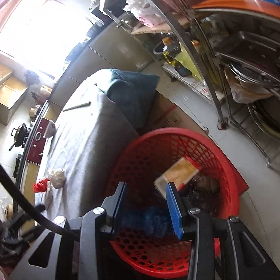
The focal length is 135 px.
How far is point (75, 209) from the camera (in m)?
0.22
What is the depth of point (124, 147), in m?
0.27
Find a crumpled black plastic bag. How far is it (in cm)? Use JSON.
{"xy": [204, 185], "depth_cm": 19.6}
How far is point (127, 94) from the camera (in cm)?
31.5
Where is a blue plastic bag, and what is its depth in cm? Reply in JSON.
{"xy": [149, 221], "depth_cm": 23.3}
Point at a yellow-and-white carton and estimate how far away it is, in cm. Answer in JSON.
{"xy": [177, 172], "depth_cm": 23.1}
